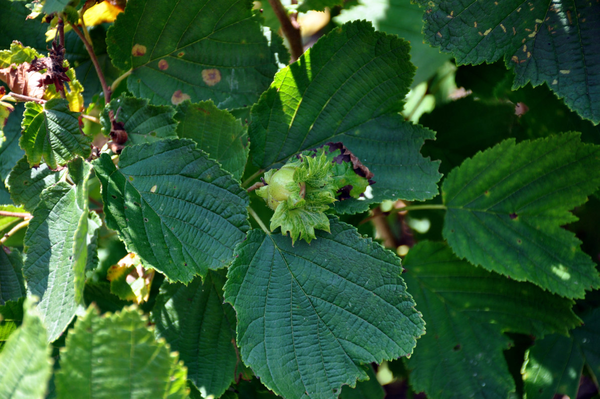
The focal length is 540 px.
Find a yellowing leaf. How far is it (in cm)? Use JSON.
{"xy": [130, 279], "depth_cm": 28.1}
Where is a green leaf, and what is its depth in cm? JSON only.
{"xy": [347, 113], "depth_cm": 27.2}
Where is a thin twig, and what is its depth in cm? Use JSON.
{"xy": [94, 63], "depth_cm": 26.3}
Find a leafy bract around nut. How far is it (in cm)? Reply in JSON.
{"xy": [312, 188], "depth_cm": 23.7}
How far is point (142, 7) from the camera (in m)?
0.26
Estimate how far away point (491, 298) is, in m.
0.30
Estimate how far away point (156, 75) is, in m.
0.28
